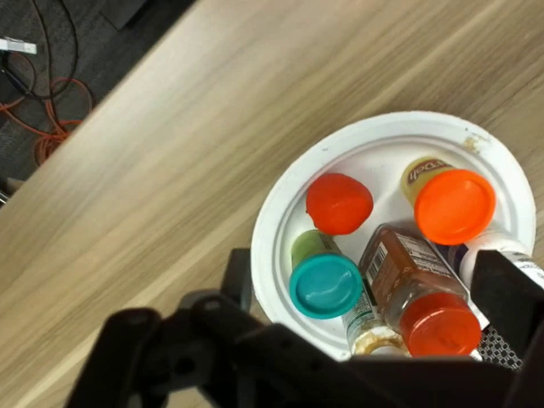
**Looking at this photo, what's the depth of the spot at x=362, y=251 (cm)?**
Maybe 33.6 centimetres.

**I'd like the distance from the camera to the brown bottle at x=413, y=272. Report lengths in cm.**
It's 24.9 centimetres away.

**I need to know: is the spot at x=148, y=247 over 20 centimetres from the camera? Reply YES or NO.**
YES.

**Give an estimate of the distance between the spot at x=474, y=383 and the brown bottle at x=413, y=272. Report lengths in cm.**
16.8 centimetres or so.

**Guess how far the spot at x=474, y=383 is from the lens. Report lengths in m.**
Somewhere near 0.087 metres.

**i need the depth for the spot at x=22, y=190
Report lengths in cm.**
Roughly 31.3 centimetres from the viewpoint.

